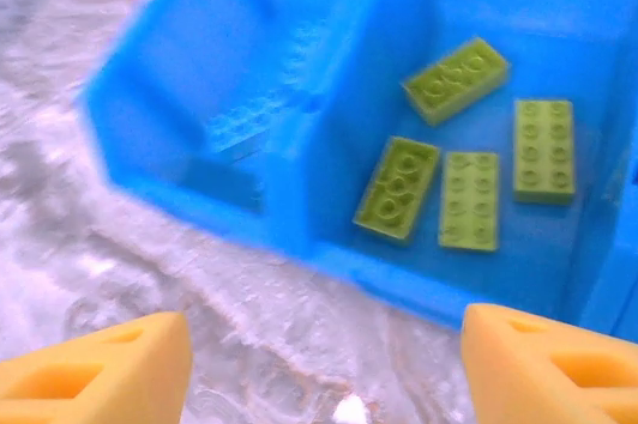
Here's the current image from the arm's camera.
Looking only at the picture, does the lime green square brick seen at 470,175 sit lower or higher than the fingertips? higher
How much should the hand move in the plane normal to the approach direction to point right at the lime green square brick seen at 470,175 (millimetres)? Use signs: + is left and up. (-94, -66)
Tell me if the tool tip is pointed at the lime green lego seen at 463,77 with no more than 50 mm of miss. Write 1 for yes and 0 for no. 0
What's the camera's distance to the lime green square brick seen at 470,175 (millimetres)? 293
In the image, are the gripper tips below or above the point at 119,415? above
